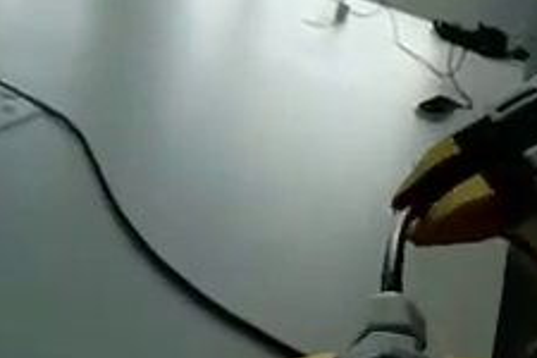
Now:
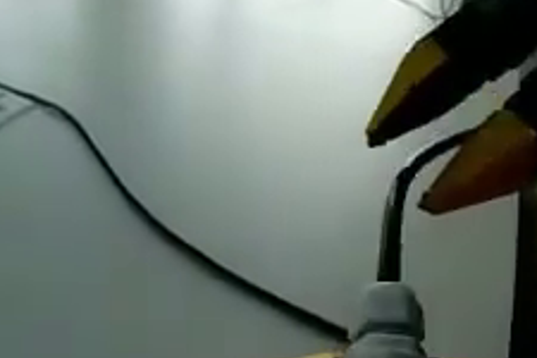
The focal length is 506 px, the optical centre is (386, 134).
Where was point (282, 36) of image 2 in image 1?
[289, 78]
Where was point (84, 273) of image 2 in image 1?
[72, 283]
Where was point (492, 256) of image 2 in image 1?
[472, 315]
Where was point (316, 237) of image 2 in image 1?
[302, 278]
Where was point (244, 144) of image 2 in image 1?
[241, 179]
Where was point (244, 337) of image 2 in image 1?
out of view
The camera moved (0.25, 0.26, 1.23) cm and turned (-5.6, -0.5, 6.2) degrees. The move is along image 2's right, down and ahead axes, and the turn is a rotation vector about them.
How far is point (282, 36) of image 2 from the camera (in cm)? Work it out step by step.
Match in image 1: (289, 78)
Lens distortion: small
With the camera's turn undone = (289, 78) rotated by (5.6, 0.5, -6.2) degrees = (284, 38)
Disparity in x = 284 − 282 = 2 px, too small to triangulate
Depth by eye ≈ 87.7 cm
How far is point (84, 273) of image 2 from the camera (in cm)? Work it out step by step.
Match in image 1: (72, 283)
Lens distortion: too large to triangulate
Depth by eye ≈ 32.7 cm
